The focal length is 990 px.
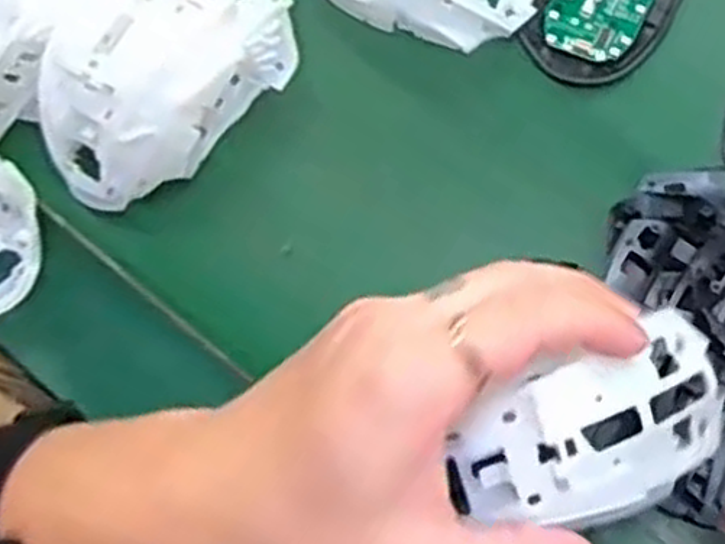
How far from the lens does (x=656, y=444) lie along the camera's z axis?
0.313 m

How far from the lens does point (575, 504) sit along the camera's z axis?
1.022 ft

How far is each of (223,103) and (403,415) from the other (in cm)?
24.1

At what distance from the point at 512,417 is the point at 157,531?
0.361 feet

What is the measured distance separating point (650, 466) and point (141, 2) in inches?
11.28

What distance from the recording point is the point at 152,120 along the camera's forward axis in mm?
447

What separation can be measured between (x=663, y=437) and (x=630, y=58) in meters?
0.212

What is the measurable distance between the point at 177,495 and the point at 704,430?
16.9cm

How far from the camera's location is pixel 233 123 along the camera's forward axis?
1.608ft

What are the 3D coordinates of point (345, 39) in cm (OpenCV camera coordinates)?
(-0.5, -11.3, 49.1)

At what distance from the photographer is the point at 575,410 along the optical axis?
30.7 centimetres

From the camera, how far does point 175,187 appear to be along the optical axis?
1.603 ft

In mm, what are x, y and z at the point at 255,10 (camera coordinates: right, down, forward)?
(-44, -120, 475)

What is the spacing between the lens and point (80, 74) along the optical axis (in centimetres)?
45.9

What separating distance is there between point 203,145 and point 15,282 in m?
0.096

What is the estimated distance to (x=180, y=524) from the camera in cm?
31.6

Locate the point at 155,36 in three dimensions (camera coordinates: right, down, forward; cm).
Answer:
(-8.1, -9.9, 44.3)

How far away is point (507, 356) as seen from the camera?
0.941 ft
